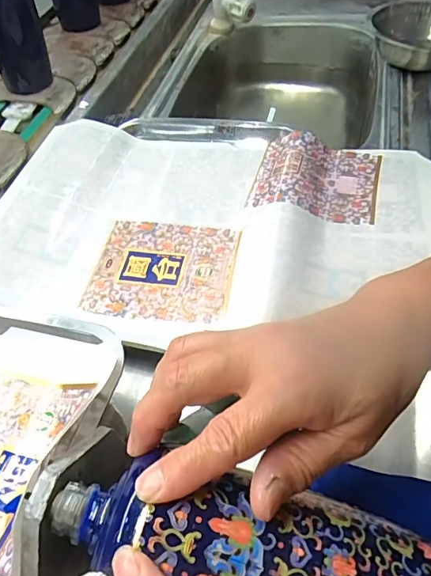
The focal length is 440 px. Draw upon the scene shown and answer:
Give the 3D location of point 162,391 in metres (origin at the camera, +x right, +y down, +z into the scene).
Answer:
(-0.024, 0.047, 0.199)

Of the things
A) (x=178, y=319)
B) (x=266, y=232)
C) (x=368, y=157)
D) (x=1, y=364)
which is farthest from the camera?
(x=368, y=157)

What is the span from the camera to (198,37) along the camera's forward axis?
31.32 inches

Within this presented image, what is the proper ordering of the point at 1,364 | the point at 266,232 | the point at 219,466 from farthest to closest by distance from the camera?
the point at 266,232
the point at 1,364
the point at 219,466

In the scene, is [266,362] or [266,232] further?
[266,232]

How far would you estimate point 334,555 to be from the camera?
18.6 centimetres

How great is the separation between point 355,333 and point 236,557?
109 mm

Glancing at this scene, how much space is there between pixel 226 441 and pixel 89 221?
37.8 cm

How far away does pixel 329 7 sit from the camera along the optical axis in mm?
874

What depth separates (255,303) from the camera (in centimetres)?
40.2

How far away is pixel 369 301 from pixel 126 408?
29.0cm

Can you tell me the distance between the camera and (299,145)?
0.534 meters

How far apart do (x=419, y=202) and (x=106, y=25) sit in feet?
2.280

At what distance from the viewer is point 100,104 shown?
2.123ft

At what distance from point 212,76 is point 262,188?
467 mm

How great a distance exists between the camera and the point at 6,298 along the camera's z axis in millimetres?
423

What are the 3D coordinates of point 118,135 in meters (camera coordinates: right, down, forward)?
(-0.131, -0.205, 0.589)

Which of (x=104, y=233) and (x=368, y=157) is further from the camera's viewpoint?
(x=368, y=157)

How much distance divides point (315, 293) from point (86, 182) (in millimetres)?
308

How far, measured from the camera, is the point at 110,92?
0.674m

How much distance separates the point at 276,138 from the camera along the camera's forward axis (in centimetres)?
56.5

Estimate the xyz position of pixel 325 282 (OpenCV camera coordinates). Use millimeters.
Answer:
(103, -5, 425)
